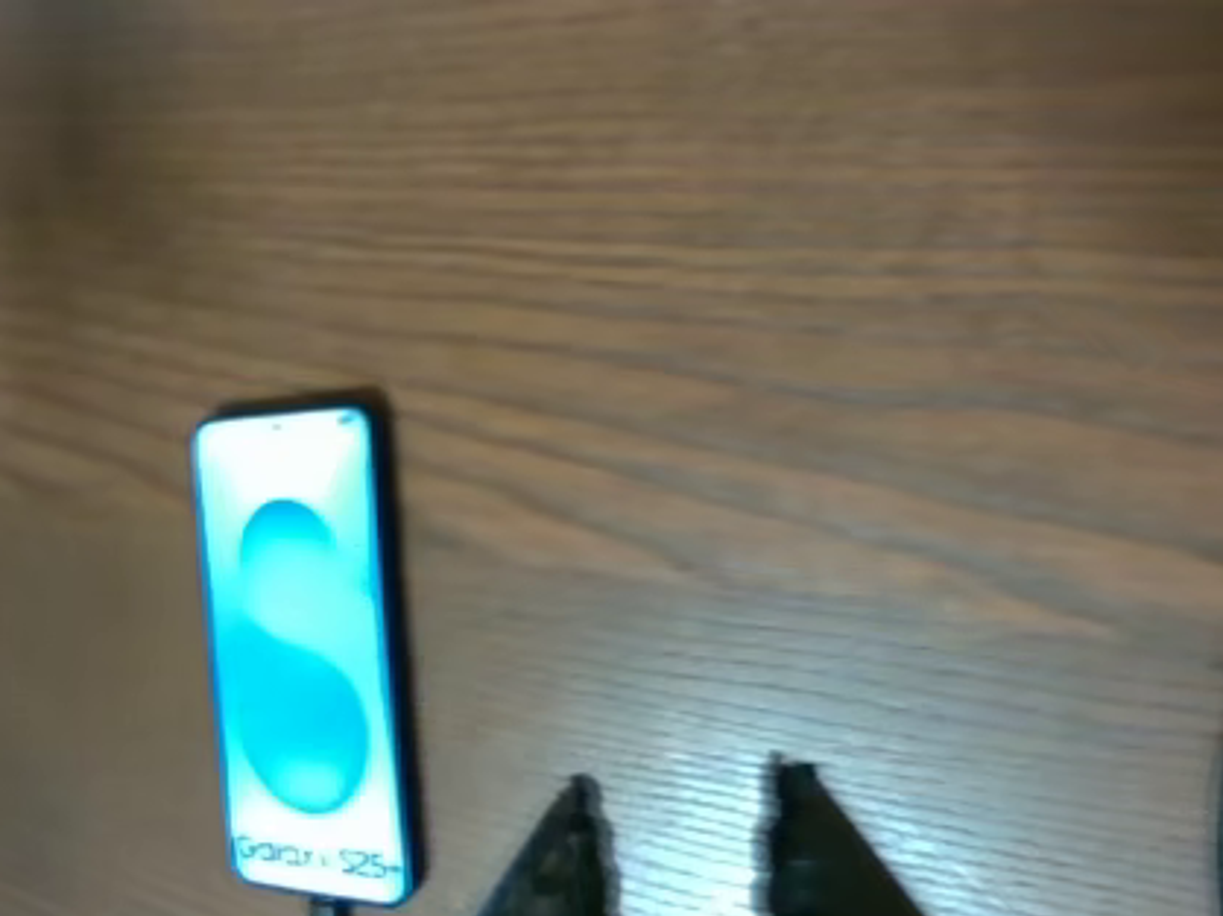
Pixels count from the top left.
- How long is the phone? Use a full sentence.
- In real life, the phone is about 16.1 cm long.
